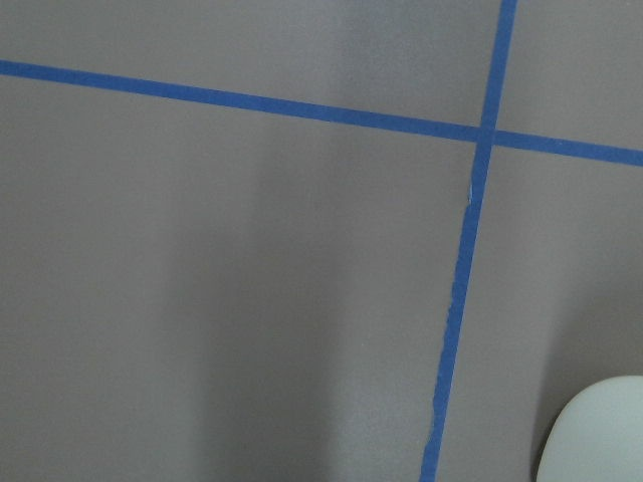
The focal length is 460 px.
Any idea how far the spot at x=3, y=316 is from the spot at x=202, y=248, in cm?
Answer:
15.3
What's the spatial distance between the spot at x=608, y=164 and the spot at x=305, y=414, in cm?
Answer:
25.9
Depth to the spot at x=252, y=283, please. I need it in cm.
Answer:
31.7
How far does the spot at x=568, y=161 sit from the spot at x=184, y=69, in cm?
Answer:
26.3
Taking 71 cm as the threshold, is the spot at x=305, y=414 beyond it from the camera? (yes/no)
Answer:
No
